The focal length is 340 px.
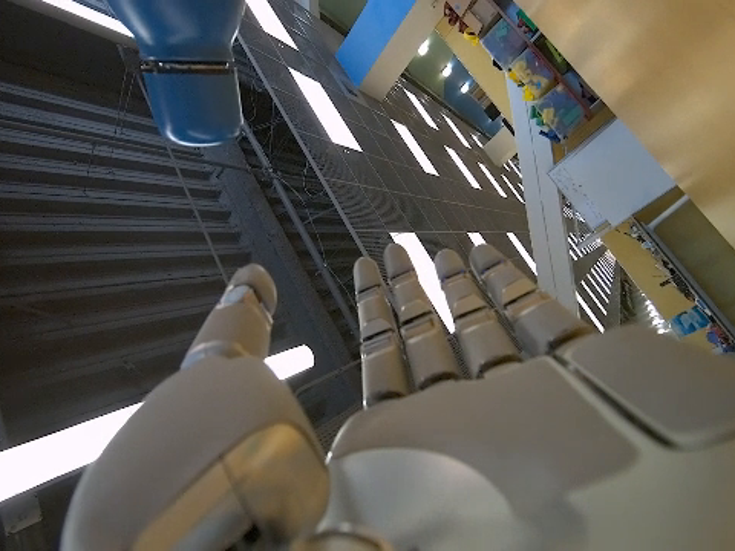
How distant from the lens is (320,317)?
267.4cm

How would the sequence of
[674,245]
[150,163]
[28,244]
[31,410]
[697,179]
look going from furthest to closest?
[674,245] > [150,163] > [28,244] > [31,410] > [697,179]

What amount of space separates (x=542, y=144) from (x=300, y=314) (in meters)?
3.669

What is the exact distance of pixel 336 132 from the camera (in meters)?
3.475

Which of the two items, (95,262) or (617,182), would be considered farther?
(617,182)

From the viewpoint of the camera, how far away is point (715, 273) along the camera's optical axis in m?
3.517

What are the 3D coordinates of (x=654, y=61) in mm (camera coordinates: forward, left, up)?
(616, -480, 328)

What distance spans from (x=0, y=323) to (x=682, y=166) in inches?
107.96

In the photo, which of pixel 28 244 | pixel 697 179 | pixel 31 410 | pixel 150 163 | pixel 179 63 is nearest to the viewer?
pixel 179 63

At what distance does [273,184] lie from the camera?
3481mm

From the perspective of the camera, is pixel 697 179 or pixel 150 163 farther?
pixel 150 163

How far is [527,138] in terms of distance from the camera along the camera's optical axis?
4489mm

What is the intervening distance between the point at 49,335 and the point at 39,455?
883mm

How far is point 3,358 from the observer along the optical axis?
152.6 centimetres

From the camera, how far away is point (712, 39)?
17.34 inches

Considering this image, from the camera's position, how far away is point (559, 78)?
13.296 feet

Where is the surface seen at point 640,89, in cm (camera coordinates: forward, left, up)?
(75.4, -56.2, 35.1)

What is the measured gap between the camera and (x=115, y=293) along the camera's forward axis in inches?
78.36

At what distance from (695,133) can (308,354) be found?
1.787 metres

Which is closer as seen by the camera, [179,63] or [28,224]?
[179,63]

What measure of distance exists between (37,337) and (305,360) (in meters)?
1.381

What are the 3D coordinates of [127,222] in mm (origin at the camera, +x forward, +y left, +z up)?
(2313, 1687, 336)

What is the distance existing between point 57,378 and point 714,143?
2453 millimetres
